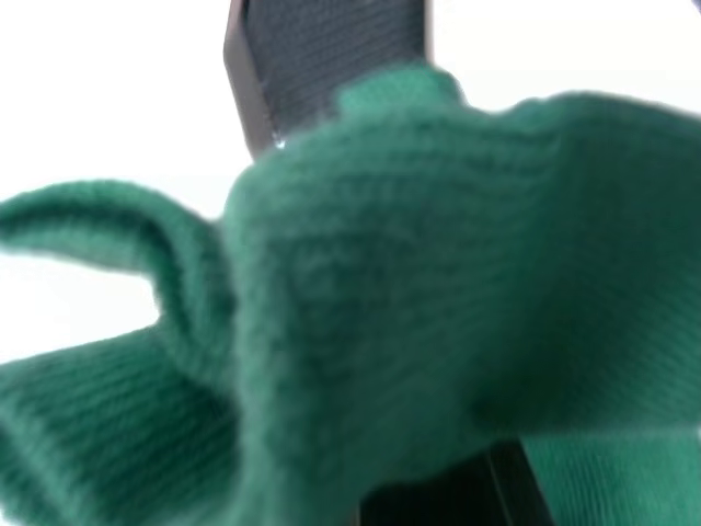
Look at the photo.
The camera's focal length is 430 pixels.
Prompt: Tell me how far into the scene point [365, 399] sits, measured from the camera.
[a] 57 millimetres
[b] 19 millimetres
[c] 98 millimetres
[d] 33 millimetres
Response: a

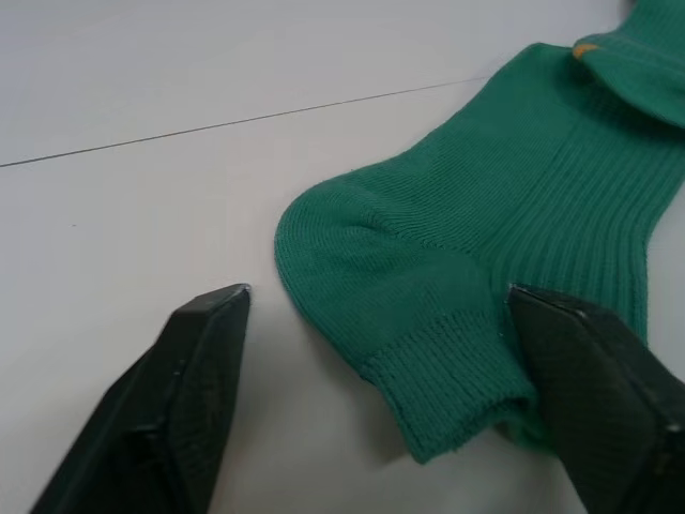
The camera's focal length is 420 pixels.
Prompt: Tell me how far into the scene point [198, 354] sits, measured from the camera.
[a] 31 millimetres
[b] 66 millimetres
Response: b

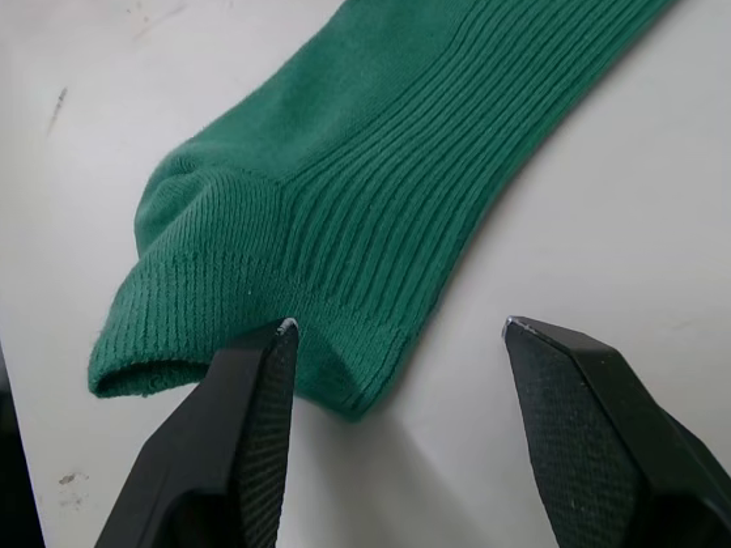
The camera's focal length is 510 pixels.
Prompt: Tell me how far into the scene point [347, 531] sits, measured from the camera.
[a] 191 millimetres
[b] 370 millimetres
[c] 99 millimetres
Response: c

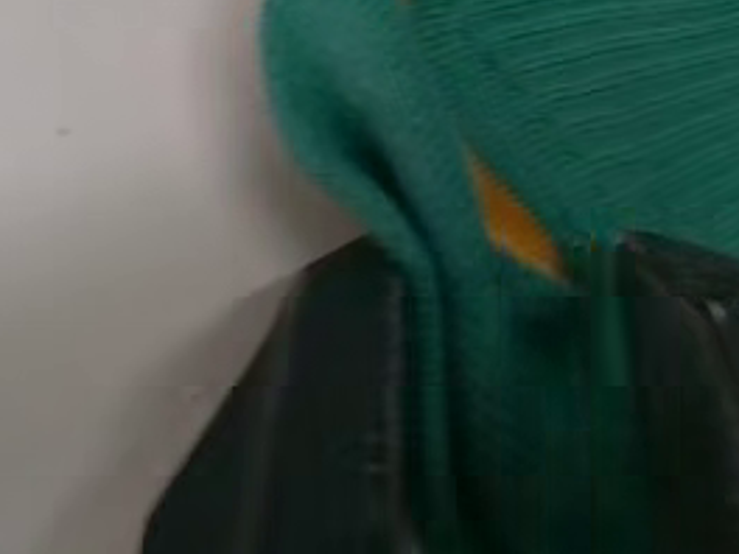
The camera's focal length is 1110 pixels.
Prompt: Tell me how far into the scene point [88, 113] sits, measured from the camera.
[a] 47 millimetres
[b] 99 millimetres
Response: b

